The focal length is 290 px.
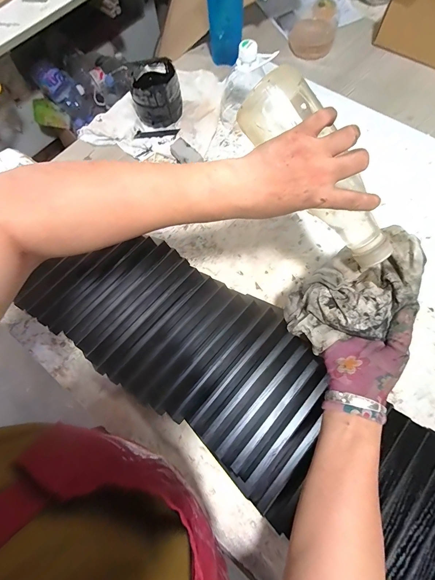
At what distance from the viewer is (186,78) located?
0.69 m

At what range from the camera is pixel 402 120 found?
24.88 inches

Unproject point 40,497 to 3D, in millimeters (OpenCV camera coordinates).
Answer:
(-115, 135, 186)

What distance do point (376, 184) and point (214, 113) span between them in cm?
37.4

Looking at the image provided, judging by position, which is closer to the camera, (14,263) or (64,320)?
(14,263)

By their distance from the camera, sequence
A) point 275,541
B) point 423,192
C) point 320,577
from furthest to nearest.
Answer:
point 423,192 → point 275,541 → point 320,577

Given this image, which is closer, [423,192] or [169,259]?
[169,259]

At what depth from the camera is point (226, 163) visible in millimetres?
261

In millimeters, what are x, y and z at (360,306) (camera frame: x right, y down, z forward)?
(162, 19, 326)

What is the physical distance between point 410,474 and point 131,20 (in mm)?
1995

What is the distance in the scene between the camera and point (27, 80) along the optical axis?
120.2 cm

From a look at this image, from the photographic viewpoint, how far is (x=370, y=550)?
0.822 ft

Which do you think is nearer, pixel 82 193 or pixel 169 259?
pixel 82 193

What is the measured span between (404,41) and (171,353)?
1055mm

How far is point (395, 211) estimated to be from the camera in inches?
22.00

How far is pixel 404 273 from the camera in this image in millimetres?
330

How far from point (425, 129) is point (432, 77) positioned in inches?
6.29

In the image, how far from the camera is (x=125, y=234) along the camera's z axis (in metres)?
0.26

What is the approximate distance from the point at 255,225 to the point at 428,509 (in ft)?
1.57

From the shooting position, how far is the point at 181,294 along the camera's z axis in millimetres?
440

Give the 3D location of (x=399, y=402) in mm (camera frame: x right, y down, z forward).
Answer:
(278, 173, 439)

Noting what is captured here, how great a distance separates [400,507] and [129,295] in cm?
44.6

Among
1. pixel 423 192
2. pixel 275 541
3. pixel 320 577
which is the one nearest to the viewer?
pixel 320 577
